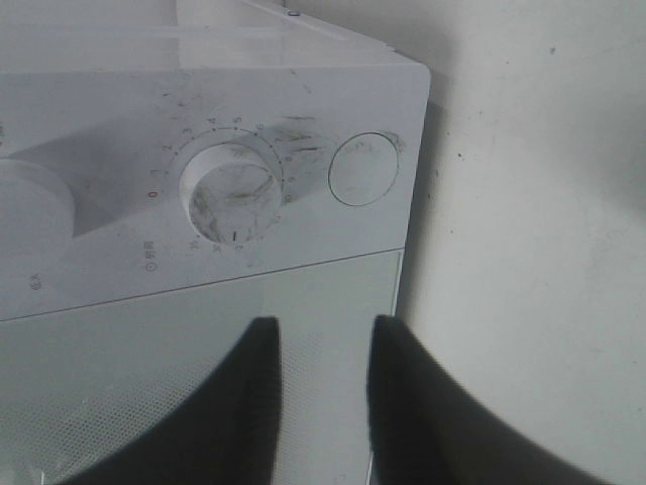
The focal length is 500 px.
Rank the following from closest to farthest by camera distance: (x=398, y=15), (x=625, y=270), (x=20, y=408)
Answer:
(x=625, y=270) < (x=20, y=408) < (x=398, y=15)

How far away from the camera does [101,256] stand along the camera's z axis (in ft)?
0.655

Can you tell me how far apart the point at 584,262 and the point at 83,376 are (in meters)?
0.210

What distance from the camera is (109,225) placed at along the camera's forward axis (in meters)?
0.195

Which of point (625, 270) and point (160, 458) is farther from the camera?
point (625, 270)

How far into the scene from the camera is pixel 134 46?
20.6 centimetres

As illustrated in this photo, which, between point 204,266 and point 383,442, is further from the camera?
point 204,266

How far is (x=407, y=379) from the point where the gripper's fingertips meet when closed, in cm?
3.6

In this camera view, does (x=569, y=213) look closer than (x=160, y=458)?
No

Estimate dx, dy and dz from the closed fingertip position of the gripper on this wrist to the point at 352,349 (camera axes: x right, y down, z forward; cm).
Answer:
(1.6, 4.0, 16.3)

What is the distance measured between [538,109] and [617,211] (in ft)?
0.160

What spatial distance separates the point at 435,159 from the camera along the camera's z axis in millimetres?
257

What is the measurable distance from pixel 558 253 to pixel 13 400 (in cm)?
23.0

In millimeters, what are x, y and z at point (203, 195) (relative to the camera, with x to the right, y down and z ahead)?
(-44, -10, 187)

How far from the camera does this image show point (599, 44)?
0.165m

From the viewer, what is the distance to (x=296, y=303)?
251 millimetres

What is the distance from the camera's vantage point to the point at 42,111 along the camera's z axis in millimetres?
169

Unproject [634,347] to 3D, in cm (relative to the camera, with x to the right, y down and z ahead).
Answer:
(10.2, 4.1, 16.8)

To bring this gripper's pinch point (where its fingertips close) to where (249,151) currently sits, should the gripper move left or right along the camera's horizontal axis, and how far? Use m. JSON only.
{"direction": "left", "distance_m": 0.029}

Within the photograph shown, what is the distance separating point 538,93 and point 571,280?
0.071 meters

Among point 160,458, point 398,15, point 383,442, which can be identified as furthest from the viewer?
point 398,15

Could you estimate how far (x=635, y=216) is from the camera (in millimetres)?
161

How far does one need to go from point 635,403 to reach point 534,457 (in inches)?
5.24

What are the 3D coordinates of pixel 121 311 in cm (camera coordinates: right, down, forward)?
(-8.6, 3.8, 21.5)

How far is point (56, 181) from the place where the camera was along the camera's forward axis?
0.567 feet

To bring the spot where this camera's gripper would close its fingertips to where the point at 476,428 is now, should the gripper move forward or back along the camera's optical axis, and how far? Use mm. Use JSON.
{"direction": "back", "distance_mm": 47}

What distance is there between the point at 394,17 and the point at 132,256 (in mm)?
185
